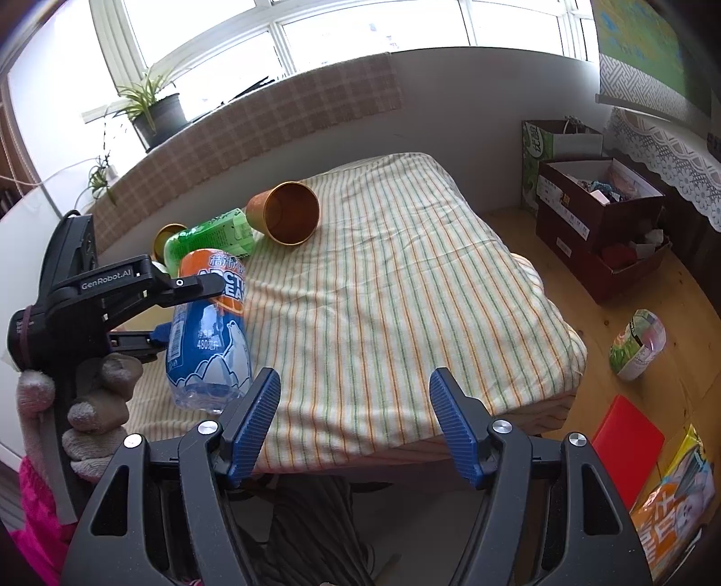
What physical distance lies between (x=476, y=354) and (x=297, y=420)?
12.3 centimetres

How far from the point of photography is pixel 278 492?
315 mm

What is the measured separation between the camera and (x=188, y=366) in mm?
150

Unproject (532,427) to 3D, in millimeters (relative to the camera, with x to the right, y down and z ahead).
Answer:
(120, 87, 145)

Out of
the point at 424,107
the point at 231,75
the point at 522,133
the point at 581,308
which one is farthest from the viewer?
the point at 231,75

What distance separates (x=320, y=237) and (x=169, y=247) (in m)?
0.199

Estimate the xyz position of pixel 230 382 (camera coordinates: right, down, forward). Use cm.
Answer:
(-8.0, 5.3, 15.9)

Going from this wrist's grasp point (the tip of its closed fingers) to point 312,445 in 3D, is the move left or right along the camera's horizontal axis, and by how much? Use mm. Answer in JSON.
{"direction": "left", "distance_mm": 27}

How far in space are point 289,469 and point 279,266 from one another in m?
0.207

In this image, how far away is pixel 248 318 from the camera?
250mm

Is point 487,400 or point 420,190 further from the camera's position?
point 420,190

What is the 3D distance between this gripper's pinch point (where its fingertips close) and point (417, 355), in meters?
0.062

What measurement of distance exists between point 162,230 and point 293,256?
0.230 meters

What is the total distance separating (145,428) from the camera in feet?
0.620

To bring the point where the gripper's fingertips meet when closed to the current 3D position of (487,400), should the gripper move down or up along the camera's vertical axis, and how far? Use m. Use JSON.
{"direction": "down", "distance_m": 0.024}

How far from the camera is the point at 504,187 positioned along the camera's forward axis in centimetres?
59.5

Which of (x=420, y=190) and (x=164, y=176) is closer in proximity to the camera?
(x=420, y=190)

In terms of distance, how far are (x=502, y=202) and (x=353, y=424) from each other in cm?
69.3

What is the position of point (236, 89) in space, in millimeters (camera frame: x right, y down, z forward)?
(-537, -950, 903)

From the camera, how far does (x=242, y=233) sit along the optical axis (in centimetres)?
31.0

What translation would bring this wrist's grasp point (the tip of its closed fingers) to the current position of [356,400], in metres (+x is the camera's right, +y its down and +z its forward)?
(0.000, 0.028, 0.039)

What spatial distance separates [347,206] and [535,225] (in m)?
0.523

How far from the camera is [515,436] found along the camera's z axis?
6.5 centimetres

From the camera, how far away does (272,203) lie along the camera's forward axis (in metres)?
0.319

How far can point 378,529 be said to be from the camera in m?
0.469

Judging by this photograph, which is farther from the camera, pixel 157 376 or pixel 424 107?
pixel 424 107

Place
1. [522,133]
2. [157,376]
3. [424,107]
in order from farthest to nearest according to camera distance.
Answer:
1. [522,133]
2. [424,107]
3. [157,376]
